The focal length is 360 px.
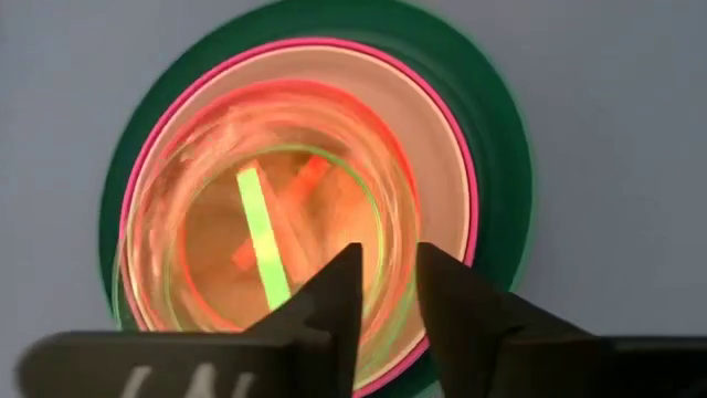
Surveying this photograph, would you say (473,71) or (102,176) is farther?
(102,176)

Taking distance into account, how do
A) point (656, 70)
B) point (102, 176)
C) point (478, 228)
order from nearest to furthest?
point (478, 228)
point (656, 70)
point (102, 176)

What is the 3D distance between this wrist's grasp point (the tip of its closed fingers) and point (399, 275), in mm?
57

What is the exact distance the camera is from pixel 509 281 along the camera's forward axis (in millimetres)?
158

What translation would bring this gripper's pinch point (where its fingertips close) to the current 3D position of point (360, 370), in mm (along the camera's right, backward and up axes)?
(-8, -44, -53)

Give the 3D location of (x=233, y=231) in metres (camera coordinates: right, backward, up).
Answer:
(-0.067, -0.195, -0.016)

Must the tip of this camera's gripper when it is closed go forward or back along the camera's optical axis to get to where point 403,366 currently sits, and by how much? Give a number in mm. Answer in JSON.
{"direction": "forward", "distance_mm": 43}

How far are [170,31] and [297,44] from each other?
0.187 m

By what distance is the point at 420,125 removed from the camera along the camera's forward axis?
0.172 m

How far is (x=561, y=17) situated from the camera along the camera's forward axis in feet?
0.742

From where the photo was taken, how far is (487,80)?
178 mm

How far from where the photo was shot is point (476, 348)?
6.5cm

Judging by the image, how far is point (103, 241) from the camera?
212 millimetres

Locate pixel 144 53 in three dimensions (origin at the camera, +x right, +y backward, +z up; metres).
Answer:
(-0.188, -0.313, 0.132)

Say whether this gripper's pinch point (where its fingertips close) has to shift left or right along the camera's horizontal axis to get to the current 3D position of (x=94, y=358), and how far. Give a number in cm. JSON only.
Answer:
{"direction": "left", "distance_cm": 3.6}

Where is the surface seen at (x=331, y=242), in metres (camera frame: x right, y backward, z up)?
(-0.013, -0.183, -0.020)

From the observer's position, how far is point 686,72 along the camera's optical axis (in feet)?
0.647

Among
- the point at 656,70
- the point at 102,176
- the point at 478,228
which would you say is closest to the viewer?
the point at 478,228

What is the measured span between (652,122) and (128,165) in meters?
0.304

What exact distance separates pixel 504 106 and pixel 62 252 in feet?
1.054

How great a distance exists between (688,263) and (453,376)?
0.540 feet

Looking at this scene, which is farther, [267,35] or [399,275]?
[267,35]

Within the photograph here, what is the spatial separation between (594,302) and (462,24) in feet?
0.619

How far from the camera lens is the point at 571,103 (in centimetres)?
20.7

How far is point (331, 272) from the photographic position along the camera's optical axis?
3.26 inches

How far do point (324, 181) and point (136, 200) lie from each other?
109 millimetres

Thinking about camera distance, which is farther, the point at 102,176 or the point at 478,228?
the point at 102,176
